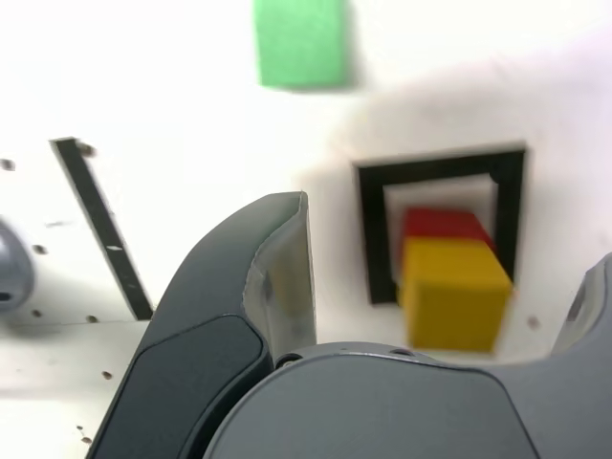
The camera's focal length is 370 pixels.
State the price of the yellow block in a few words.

Can't tell from the photo.

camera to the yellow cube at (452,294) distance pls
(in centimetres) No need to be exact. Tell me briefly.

Around 17 cm.

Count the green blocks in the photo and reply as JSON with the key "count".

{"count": 1}

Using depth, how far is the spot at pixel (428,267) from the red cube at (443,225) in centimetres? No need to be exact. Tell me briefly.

Somewhere around 5 cm.

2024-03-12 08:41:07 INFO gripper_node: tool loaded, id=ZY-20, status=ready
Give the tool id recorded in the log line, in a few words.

ZY-20

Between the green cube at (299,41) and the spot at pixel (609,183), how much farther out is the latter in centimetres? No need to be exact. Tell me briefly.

By about 5 cm.

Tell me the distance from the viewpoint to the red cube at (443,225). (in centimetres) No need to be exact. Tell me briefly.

Around 21 cm.

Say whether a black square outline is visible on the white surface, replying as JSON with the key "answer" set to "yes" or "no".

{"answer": "yes"}

